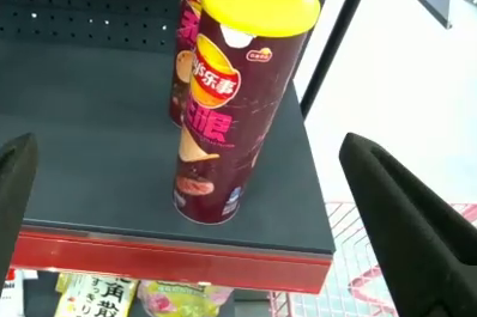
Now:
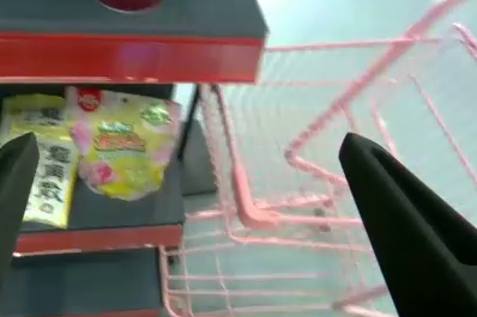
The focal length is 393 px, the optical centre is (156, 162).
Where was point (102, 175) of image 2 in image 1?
[159, 304]
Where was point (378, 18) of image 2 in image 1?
[461, 124]
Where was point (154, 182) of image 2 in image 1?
[209, 316]
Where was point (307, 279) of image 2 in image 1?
out of view
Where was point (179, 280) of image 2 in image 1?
out of view
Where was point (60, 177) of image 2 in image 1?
[119, 297]
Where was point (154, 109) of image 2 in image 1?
hidden
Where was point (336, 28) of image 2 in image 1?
[413, 131]
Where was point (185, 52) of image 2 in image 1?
[253, 264]
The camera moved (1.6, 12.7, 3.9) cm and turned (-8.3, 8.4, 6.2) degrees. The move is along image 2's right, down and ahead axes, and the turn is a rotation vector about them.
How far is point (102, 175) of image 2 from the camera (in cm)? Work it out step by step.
In image 1: (159, 304)
Lens distortion: small
Without the rotation = (159, 304) rotated by (8.3, -8.4, -6.2) degrees = (114, 245)
Parallax in y = 245 - 175 = 70 px
Pixels from centre = 245 - 162 = 83 px
Depth = (focal length × move down - pixels from centre × move ahead) / parallax = (393 × 12.7 - 83 × 3.9) / 70 = (4991.1 - 323.7) / 70 = 4667.4 / 70 = 66.7 cm
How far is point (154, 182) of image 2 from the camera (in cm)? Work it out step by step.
In image 1: (209, 316)
Lens distortion: small
Without the rotation = (209, 316) rotated by (8.3, -8.4, -6.2) degrees = (162, 249)
Parallax in y = 249 - 182 = 67 px
Pixels from centre = 249 - 162 = 87 px
Depth = (focal length × move down - pixels from centre × move ahead) / parallax = (393 × 12.7 - 87 × 3.9) / 67 = (4991.1 - 339.3) / 67 = 4651.8 / 67 = 69.4 cm
